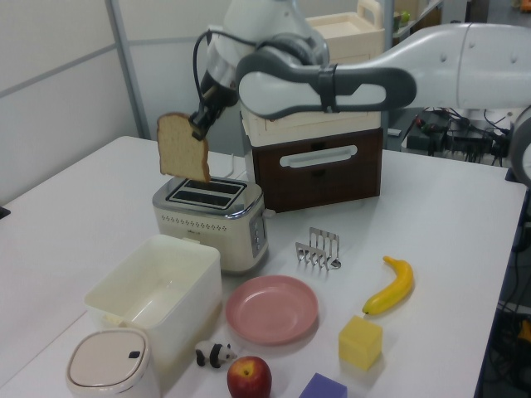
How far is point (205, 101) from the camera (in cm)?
90.2
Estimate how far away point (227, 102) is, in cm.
89.5
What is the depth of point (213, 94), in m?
0.883
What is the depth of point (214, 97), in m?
0.886
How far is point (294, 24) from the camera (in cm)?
75.3
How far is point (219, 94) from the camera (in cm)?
87.8
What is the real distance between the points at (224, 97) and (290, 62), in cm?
20.5
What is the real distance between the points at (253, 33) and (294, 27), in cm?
6.3
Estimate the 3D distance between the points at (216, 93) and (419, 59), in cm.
36.5
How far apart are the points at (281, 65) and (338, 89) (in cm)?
8.9
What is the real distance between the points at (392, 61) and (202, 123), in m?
0.384
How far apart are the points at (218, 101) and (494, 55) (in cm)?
45.6
